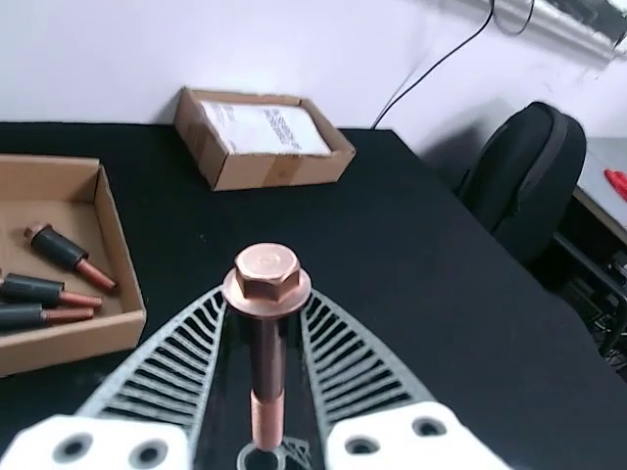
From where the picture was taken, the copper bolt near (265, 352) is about 121 mm away.
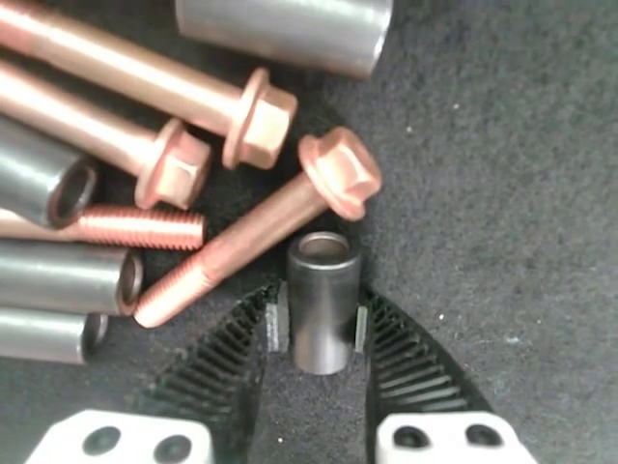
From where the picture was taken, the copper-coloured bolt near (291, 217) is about 106 mm away.
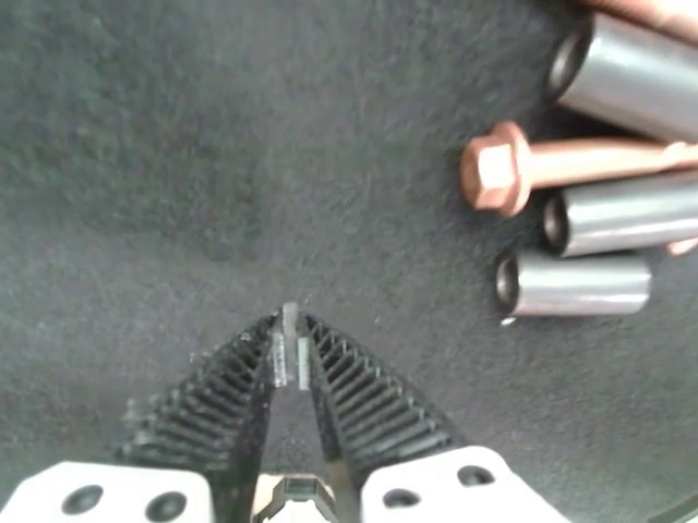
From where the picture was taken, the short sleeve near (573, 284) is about 120 mm away.
